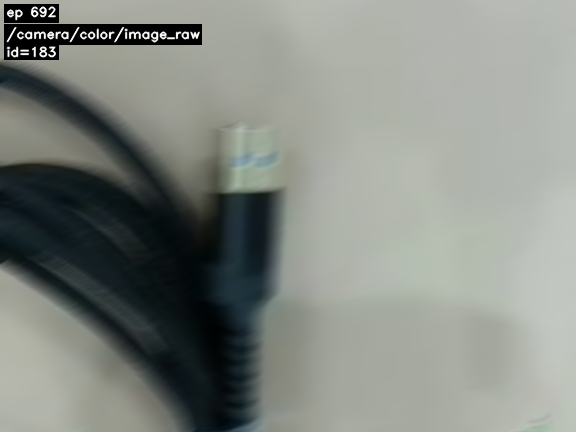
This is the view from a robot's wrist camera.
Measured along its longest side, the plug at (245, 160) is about thirty-seven millimetres.
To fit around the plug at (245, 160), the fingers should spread twelve millimetres.
